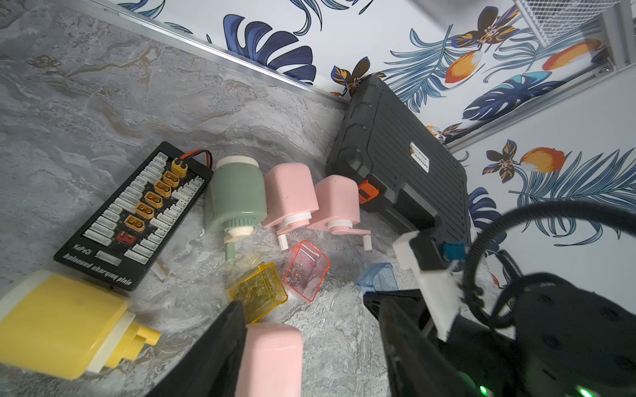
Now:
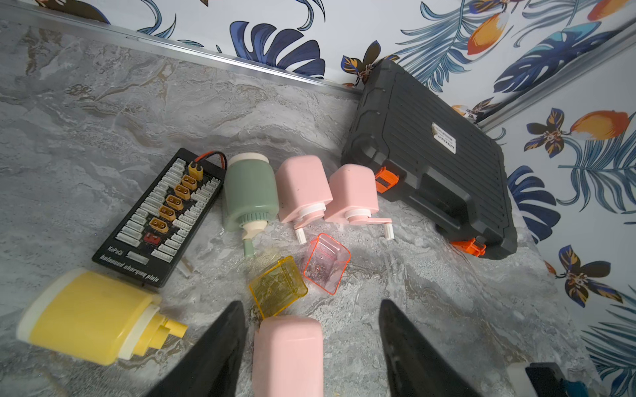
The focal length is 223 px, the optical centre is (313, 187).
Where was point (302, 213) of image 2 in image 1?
[288, 221]
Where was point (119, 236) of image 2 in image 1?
[88, 233]
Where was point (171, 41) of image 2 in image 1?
[157, 22]
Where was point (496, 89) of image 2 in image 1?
[464, 116]
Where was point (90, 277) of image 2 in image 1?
[58, 282]
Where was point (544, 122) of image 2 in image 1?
[500, 151]
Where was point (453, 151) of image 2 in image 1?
[426, 170]
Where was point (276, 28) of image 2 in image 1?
[272, 28]
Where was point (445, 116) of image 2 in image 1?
[421, 136]
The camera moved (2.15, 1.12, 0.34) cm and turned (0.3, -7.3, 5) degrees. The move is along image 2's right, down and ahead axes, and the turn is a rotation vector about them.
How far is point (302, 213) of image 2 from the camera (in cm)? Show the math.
Match in image 1: (288, 221)
Lens distortion: small
Corrected for the turn = (288, 221) rotated by (-0.3, 7.3, -5) degrees = (320, 223)
Parallax in x = 320 - 302 = 18 px
Pixels from centre = 320 - 313 = 7 px
Depth = (focal length * move right - pixels from centre * move ahead) / parallax = (223 * 2.15 - 7 * 0.34) / 18 = (479.45 - 2.38) / 18 = 477.07 / 18 = 26.5 cm
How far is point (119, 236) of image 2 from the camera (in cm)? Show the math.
Match in image 1: (88, 233)
Lens distortion: small
Corrected for the turn = (88, 233) rotated by (-0.3, 7.3, -5) degrees = (143, 246)
Parallax in x = 143 - 119 = 24 px
Pixels from centre = 143 - 313 = -170 px
Depth = (focal length * move right - pixels from centre * move ahead) / parallax = (223 * 2.15 - (-170) * 0.34) / 24 = (479.45 - (-57.8)) / 24 = 537.25 / 24 = 22.4 cm
